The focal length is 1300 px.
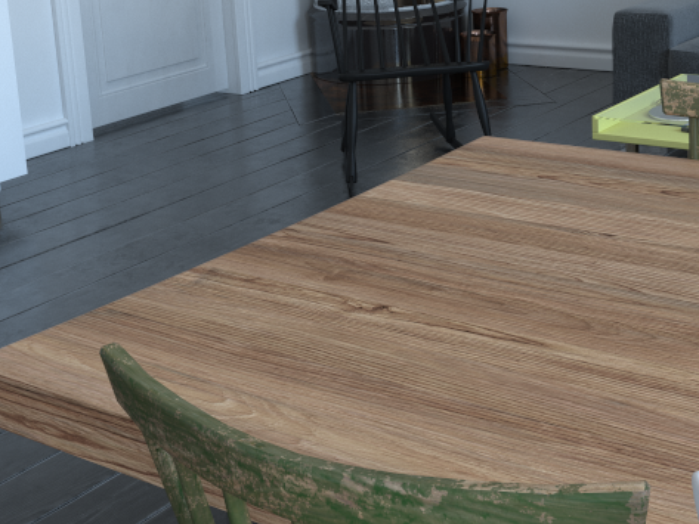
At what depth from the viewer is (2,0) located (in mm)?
4148

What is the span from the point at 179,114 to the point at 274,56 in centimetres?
72

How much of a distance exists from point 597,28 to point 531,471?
5.17 metres

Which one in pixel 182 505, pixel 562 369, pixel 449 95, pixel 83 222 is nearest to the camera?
pixel 182 505

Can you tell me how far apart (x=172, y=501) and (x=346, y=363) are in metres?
0.26

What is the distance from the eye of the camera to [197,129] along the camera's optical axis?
211 inches

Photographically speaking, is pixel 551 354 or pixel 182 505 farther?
pixel 551 354

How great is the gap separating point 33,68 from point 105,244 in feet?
4.36

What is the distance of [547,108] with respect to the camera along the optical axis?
5362 mm

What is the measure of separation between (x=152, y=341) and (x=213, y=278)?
0.64 ft

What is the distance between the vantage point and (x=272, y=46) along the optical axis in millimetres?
6137

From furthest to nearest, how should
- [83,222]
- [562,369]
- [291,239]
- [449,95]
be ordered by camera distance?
[449,95] → [83,222] → [291,239] → [562,369]

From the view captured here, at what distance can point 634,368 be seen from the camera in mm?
1238

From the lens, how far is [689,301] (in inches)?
54.6

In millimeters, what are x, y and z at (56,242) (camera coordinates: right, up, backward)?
(-905, 61, -4020)

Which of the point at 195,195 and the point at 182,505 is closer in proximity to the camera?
the point at 182,505

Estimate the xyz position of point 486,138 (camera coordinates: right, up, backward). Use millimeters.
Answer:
(218, 198, -2063)

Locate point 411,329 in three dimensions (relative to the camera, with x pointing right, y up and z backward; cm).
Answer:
(6, -7, -135)

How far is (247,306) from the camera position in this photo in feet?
4.72

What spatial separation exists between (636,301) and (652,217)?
0.94ft

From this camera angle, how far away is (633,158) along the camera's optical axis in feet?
6.24

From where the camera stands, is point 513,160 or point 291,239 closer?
point 291,239

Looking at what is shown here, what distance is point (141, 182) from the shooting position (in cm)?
463
